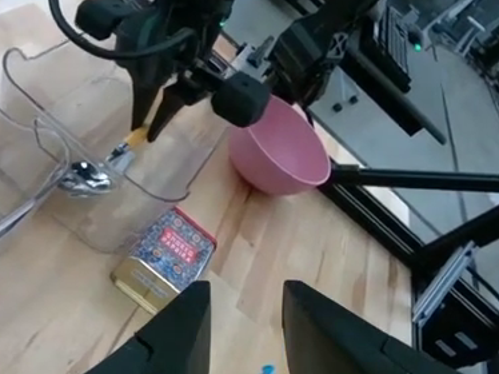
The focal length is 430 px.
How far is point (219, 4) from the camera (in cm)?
35.5
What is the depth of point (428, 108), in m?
1.072
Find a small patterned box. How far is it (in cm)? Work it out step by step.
Location: (167, 262)
Endpoints: (134, 299), (197, 225)
Span in the image = √((197 − 134)² + (299 − 225)²) = 97 px
Actual span ≈ 8.9 cm
Distance = focal length × actual span / span in the image = 430 × 8.9 / 97 = 39.5 cm
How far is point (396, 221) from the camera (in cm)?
74.1
